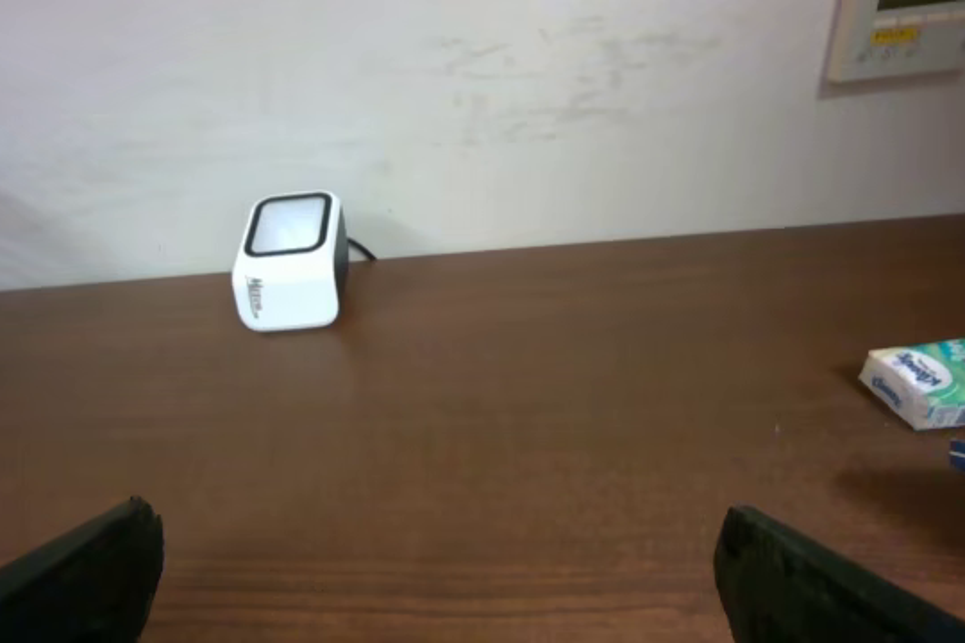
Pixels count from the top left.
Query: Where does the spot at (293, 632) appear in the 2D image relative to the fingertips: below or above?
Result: In the 2D image, the spot at (293, 632) is below the fingertips.
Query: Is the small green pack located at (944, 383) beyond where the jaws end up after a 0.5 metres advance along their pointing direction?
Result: no
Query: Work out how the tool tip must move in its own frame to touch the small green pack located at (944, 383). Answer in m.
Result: Shift 0.287 metres to the right, 0.097 metres down and 0.212 metres forward.
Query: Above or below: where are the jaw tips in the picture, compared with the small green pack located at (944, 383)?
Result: The jaw tips appear below the small green pack located at (944, 383) in the picture.
